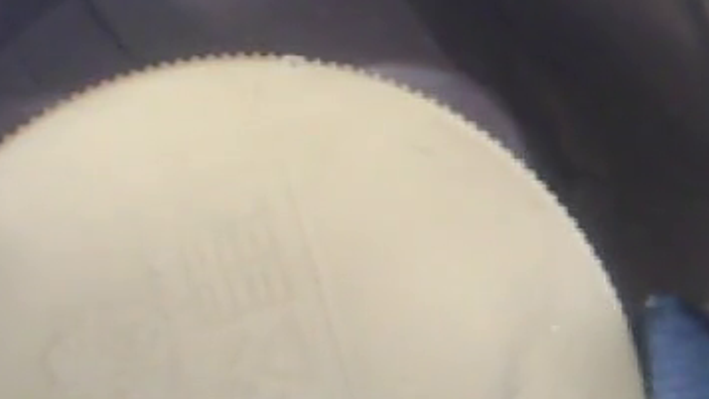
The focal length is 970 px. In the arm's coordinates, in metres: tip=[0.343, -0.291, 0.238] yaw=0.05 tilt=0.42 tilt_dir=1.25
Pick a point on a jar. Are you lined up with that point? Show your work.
Jar: at (241, 350)
Going straight down, the gripper lands at: (251, 366)
Gap right in the image ≈ -0.007 m
Gap up in the image ≈ 0.008 m
Image right, in the arm's axes = (cos(yaw), sin(yaw)) = (cos(0.05), sin(0.05)) = (0.999, 0.050)
Image up, in the arm's axes = (-sin(yaw), cos(yaw)) = (-0.050, 0.999)
Move = gap right * image right + gap up * image up = -0.007 * (0.999, 0.050) + 0.008 * (-0.050, 0.999) = (-0.007, 0.008) m
New position = tip + move = (0.343, -0.291) + (-0.007, 0.008) = (0.336, -0.283) m
Length of the move = sqrt((-0.007)^2 + 0.008^2) = 0.011 m
Lined up (within 0.02 m)? 0.011 < 0.02, so yes
